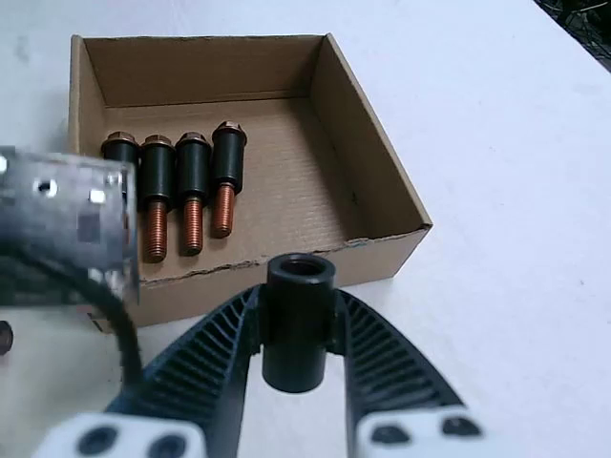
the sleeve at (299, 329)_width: 2.5 cm.
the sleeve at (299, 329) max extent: 4.2 cm.
